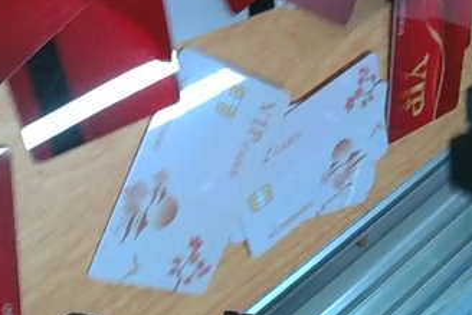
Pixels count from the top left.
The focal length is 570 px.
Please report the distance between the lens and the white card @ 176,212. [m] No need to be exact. 0.20 m
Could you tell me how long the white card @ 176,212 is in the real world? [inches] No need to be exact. 3 in
